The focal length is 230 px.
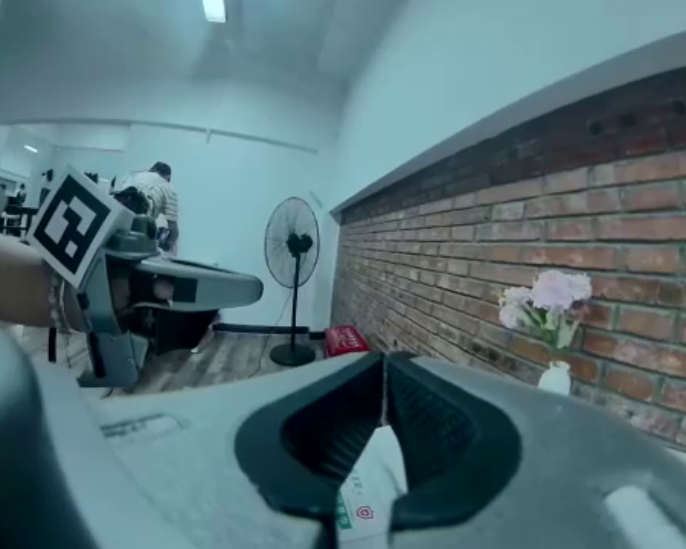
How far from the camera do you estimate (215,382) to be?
159.9 centimetres

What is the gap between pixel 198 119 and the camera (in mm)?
2111

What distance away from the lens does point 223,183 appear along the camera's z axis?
7.540ft

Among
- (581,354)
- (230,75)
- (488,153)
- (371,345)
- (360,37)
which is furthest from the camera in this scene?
(230,75)

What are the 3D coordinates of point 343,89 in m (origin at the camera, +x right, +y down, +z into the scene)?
(-0.078, -2.378, 2.406)

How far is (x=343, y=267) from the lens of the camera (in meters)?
2.24

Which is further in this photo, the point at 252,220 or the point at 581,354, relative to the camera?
the point at 252,220

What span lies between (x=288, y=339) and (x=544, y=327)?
248.5 centimetres

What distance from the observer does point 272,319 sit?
2.60m

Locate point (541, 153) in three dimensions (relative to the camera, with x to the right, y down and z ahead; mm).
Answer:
(508, -301, 399)

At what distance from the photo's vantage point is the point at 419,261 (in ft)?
3.16

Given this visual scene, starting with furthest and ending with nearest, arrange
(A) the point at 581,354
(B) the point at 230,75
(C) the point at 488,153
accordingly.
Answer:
1. (B) the point at 230,75
2. (C) the point at 488,153
3. (A) the point at 581,354

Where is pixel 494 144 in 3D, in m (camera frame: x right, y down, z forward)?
(0.478, -0.409, 0.552)

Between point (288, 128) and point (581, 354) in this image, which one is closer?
point (581, 354)

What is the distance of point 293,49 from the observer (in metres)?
1.89

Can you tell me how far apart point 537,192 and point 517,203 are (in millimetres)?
66

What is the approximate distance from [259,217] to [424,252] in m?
2.03

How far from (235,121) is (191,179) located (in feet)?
2.68

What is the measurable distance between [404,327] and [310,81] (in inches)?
118.86

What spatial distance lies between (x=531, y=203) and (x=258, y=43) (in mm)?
3143

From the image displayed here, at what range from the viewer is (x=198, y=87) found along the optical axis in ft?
6.64

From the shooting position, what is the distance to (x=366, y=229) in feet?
5.54

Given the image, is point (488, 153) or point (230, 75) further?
point (230, 75)
